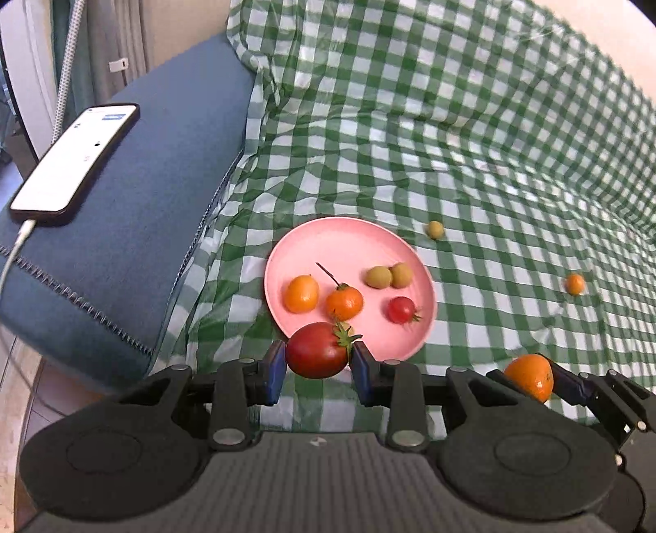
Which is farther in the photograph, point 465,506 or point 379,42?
point 379,42

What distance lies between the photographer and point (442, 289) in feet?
1.28

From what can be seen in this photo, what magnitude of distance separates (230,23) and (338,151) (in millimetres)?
338

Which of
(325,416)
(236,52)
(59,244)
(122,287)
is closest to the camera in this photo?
(59,244)

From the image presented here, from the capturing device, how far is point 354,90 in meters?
0.55

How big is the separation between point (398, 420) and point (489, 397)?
3.6cm

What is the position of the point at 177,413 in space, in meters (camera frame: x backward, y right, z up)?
(-0.068, -0.038, -0.037)

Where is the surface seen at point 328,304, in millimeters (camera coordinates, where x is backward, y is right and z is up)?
(-321, 9, -31)

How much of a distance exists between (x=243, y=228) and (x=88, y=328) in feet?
0.82

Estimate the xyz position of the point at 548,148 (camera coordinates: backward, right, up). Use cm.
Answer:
(-58.6, 60.4, 33.4)

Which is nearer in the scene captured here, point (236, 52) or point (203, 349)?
point (203, 349)

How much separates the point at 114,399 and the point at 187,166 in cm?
27.8

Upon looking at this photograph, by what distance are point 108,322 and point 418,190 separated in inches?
19.17

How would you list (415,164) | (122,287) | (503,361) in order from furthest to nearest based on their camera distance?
1. (415,164)
2. (503,361)
3. (122,287)

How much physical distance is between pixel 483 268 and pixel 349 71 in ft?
1.51

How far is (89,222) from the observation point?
7.24 inches

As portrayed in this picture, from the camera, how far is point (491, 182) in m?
0.55

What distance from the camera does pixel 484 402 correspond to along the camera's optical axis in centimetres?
7.9

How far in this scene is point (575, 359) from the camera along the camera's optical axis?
0.35 metres

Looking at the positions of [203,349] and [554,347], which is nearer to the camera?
[203,349]

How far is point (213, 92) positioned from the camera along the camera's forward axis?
0.34 meters

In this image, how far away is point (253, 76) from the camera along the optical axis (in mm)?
408

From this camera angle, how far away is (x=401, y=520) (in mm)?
36
